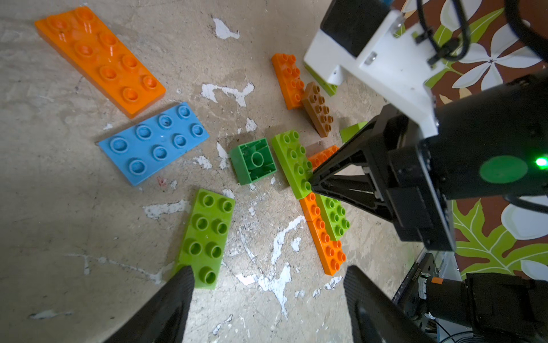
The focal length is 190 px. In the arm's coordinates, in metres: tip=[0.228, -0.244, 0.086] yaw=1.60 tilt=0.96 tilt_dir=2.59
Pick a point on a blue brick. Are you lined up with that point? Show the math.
Blue brick: pixel (153, 143)
Spot straight below the gripper: (219, 261)
Gap right in the picture ≈ -0.055 m
Gap up in the picture ≈ 0.076 m
Picture right, in the arm's axes = (cos(yaw), sin(yaw)) = (cos(1.60), sin(1.60)) = (-0.029, 1.000)
Picture up, in the arm's axes = (-sin(yaw), cos(yaw)) = (-1.000, -0.029)
Move = gap right * picture right + gap up * picture up = -0.055 * (-0.029, 1.000) + 0.076 * (-1.000, -0.029) = (-0.074, -0.057) m
New position = tip + move = (0.228, -0.244) + (-0.074, -0.057) = (0.154, -0.301) m
Distance to move = sqrt((-0.074)^2 + (-0.057)^2) = 0.093 m
Lined up (within 0.02 m)? 0.093 >= 0.02, so no
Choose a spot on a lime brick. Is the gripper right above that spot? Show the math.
Lime brick: pixel (208, 225)
Spot straight below the gripper: (219, 261)
Gap right in the picture ≈ -0.010 m
Gap up in the picture ≈ 0.024 m
Picture right, in the arm's axes = (cos(yaw), sin(yaw)) = (cos(1.60), sin(1.60)) = (-0.029, 1.000)
Picture up, in the arm's axes = (-sin(yaw), cos(yaw)) = (-1.000, -0.029)
Move = gap right * picture right + gap up * picture up = -0.010 * (-0.029, 1.000) + 0.024 * (-1.000, -0.029) = (-0.024, -0.011) m
New position = tip + move = (0.228, -0.244) + (-0.024, -0.011) = (0.204, -0.255) m
Distance to move = sqrt((-0.024)^2 + (-0.011)^2) = 0.026 m
Lined up (within 0.02 m)? 0.026 >= 0.02, so no
